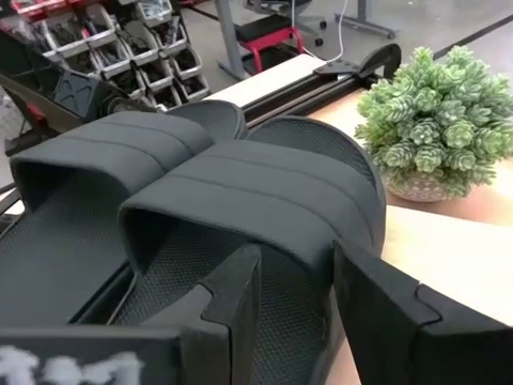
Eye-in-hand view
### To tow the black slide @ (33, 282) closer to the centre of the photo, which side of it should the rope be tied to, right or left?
right

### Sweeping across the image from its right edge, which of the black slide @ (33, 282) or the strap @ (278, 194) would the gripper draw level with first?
the strap

